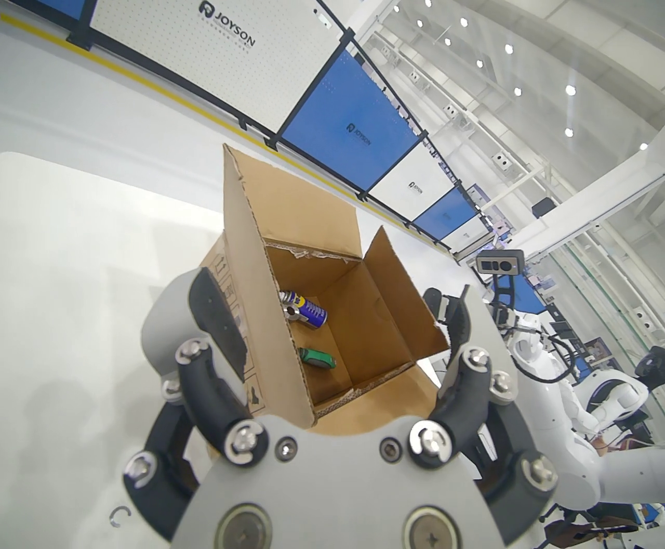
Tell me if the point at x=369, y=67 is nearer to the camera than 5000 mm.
Yes.
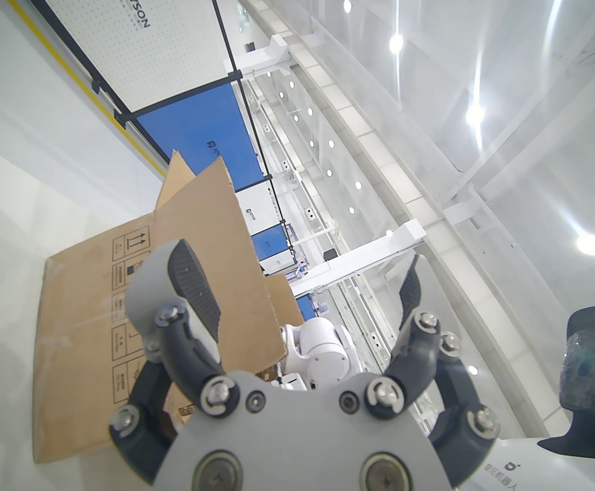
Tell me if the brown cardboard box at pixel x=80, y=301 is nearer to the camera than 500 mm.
Yes.
